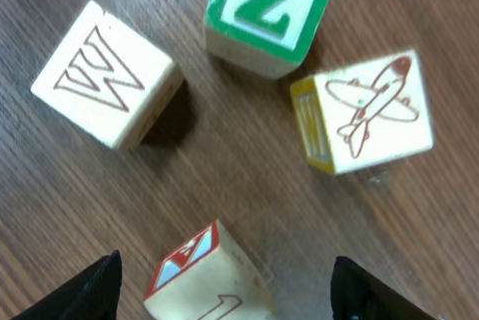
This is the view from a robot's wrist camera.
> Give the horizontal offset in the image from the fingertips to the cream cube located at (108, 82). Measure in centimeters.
Left: 3.2 cm.
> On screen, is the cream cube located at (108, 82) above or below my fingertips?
Above.
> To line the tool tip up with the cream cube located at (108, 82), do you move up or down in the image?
Up.
